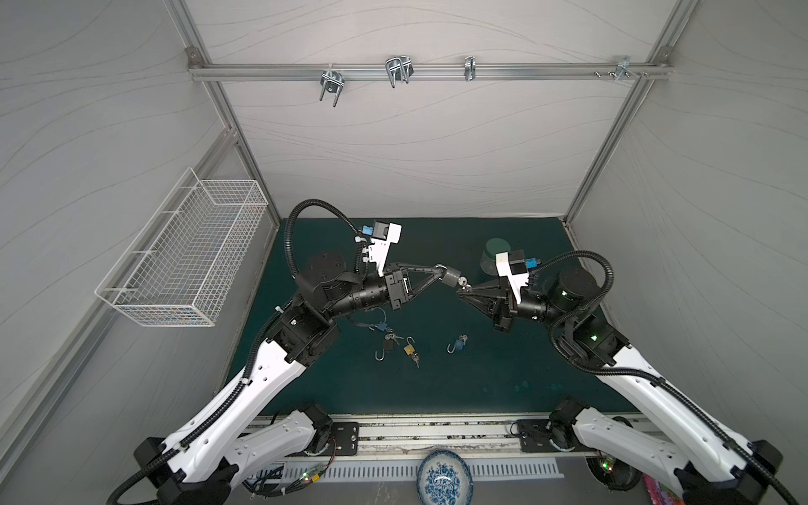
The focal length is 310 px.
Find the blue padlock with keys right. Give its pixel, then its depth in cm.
(459, 343), 90.3 cm
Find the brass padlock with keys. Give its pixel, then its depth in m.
(409, 350), 0.892 m
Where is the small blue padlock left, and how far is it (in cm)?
(382, 326), 94.0 cm
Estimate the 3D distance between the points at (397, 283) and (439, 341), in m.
0.490
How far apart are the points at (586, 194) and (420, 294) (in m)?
0.936
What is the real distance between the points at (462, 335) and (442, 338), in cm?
6.1
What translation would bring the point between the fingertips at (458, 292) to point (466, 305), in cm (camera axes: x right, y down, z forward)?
1.5, 2.5, -0.3
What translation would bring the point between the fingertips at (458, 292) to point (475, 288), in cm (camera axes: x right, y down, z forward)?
3.0, -1.0, -1.4
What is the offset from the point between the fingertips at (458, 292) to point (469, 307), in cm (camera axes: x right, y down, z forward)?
2.0, 2.9, -0.4
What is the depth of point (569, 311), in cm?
50.9
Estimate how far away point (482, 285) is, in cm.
57.4
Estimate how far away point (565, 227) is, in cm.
124.5
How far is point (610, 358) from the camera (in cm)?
48.3
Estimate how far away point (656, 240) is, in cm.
84.1
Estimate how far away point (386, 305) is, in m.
0.531
